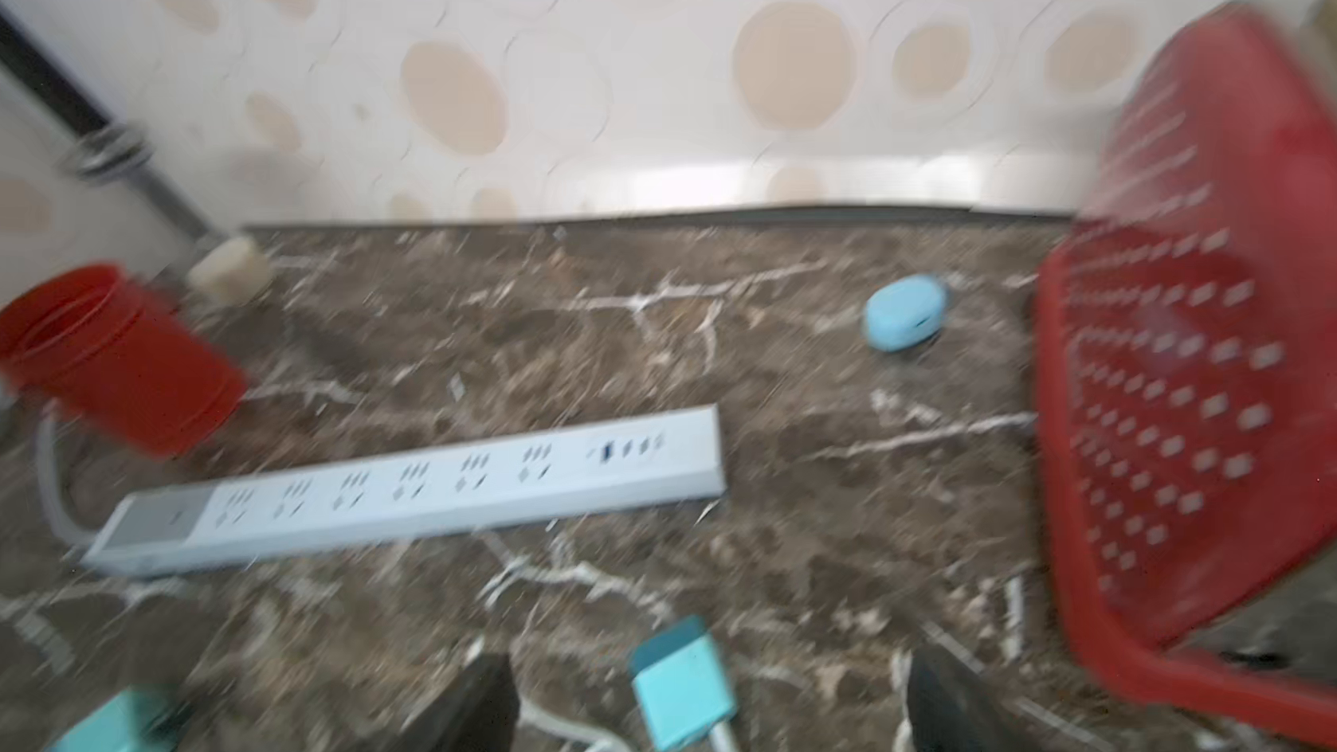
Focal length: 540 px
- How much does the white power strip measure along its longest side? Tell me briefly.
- Somewhere around 42.5 centimetres.
